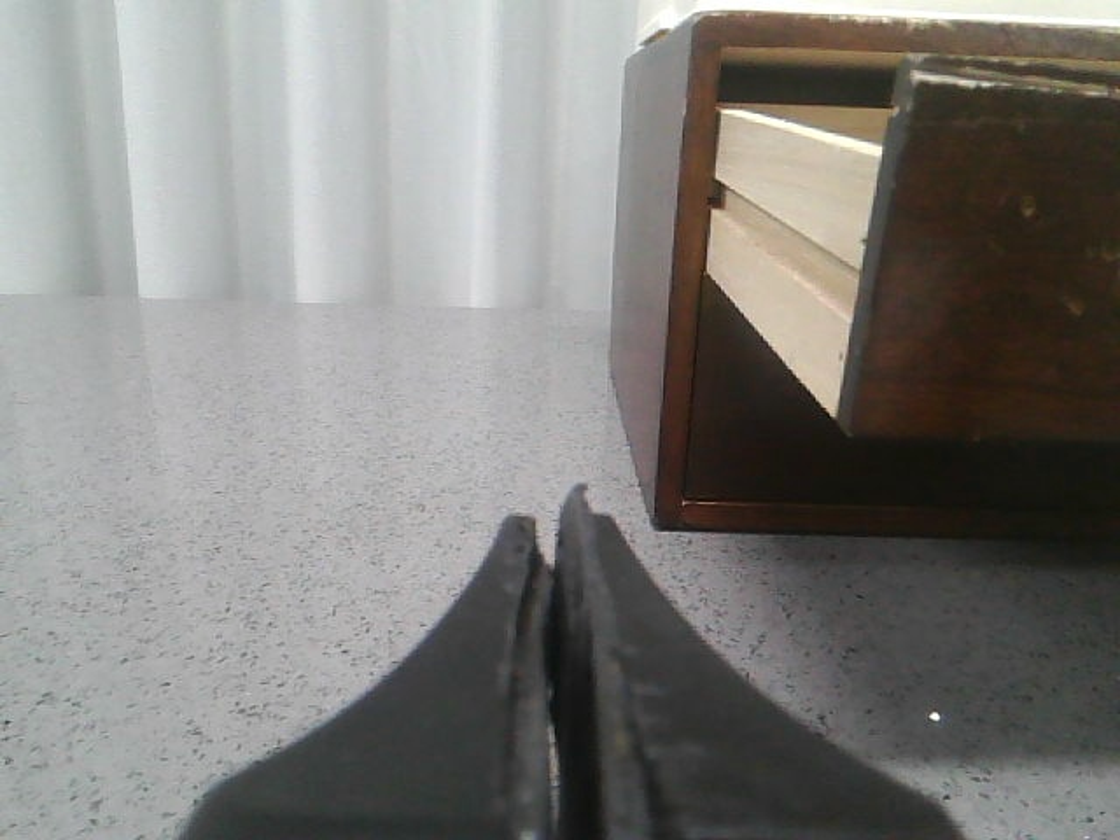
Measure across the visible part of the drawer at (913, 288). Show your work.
Actual span ≈ 7.7 cm
Edge pixels: (913, 58), (913, 436)
Apparent span = 436 - 58 = 378 px
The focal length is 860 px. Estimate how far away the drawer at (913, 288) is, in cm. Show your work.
Distance = focal length · actual span / apparent span = 860 · 7.7 / 378 = 17.5 cm
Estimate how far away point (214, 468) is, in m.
0.431
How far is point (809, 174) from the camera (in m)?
0.220
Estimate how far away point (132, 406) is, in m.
0.516
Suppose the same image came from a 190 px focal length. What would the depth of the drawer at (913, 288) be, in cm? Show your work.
Distance = focal length · actual span / apparent span = 190 · 7.7 / 378 = 3.9 cm
